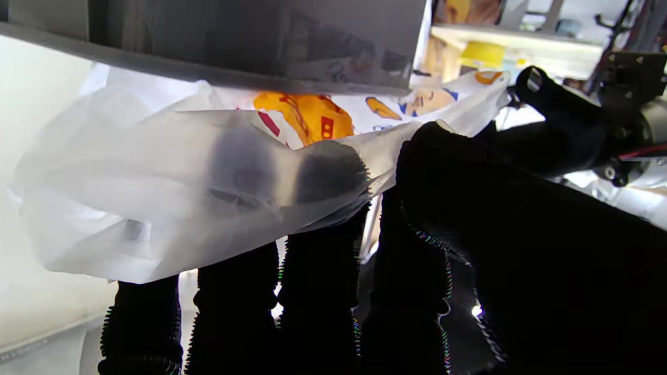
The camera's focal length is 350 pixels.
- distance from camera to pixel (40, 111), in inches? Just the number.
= 16.2
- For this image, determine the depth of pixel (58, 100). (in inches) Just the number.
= 16.8
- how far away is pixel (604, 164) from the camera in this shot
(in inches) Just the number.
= 12.8
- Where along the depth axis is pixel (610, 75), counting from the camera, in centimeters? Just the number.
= 31.5
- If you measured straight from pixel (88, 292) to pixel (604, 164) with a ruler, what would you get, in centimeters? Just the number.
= 66.6
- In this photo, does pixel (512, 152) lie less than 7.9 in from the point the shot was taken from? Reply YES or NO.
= NO
